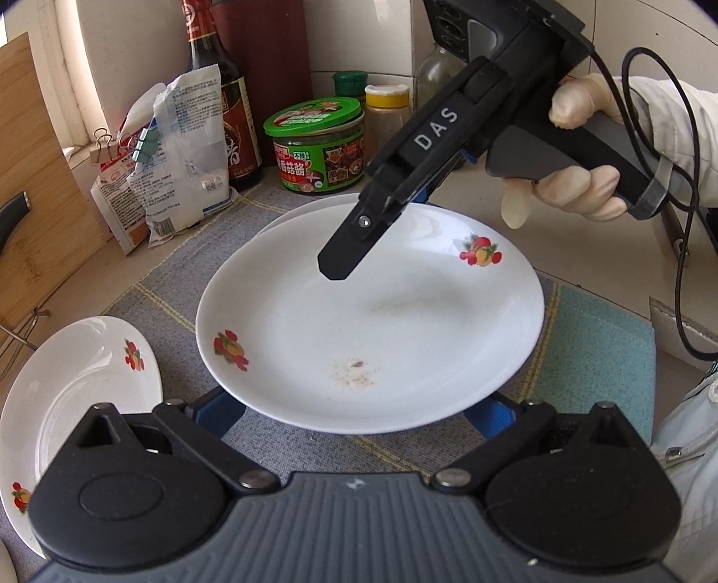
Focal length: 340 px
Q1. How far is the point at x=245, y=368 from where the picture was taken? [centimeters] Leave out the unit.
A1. 13.7

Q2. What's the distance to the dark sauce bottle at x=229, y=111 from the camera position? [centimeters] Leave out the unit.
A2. 28.0

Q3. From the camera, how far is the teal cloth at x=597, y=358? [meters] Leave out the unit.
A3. 0.184

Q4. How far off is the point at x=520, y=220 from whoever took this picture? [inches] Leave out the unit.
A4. 6.5

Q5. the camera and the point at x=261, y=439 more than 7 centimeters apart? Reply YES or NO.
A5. YES.

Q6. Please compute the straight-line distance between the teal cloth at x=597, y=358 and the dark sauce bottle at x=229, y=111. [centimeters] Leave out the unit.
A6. 38.6

